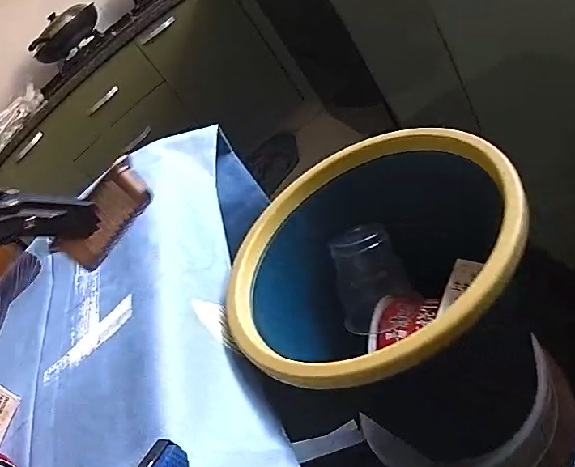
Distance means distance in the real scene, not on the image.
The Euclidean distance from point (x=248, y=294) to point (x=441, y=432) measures 0.209 m.
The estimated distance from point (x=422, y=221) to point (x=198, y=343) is 0.223 m.
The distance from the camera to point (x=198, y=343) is 0.330 m.
